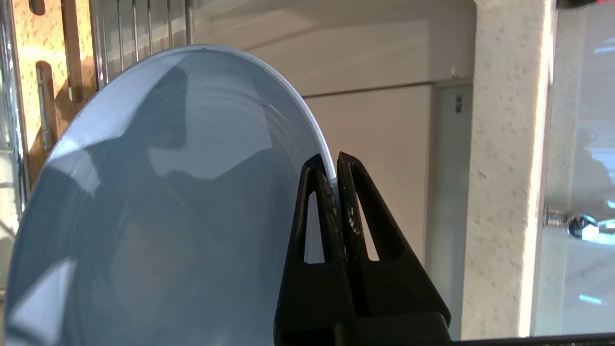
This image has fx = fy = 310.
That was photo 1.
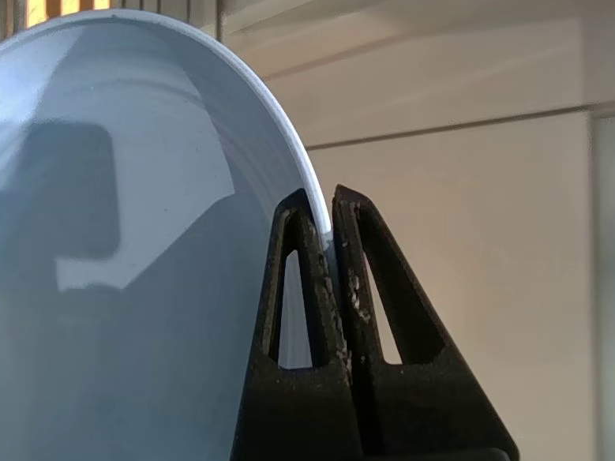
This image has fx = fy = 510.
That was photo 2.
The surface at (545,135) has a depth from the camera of 312 millimetres.
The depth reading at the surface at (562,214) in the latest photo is 308 millimetres.
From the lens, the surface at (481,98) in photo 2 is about 334 millimetres away.
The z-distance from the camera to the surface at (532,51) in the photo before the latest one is 195 millimetres.
